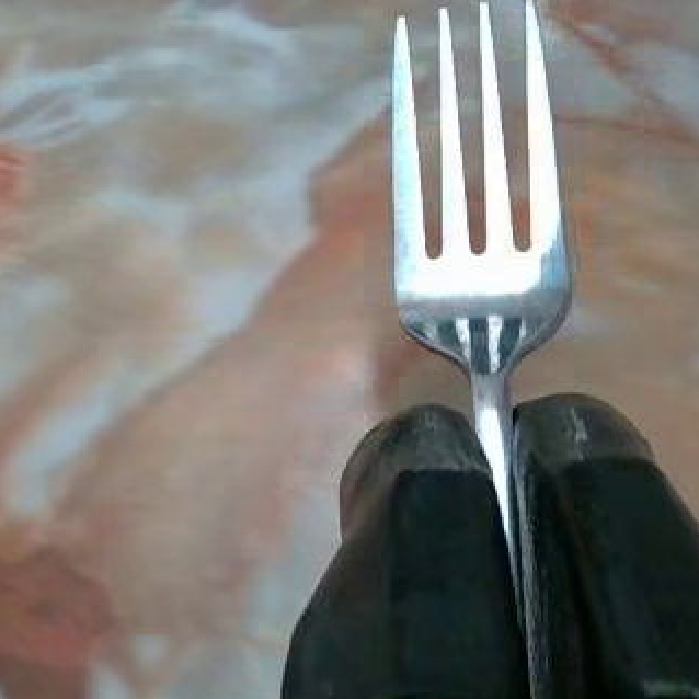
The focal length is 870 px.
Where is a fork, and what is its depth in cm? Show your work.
Location: (487, 305)
Opposite edges: (395, 292), (570, 288)
Size in the image = sqrt((570 - 395)**2 + (292 - 288)**2) = 175 px
Actual size ~ 2.4 cm
Depth = focal length * actual size / size in the image = 870 * 2.4 / 175 = 11.9 cm
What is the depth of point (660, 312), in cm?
17.2
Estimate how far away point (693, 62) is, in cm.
22.7
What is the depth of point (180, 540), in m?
0.143
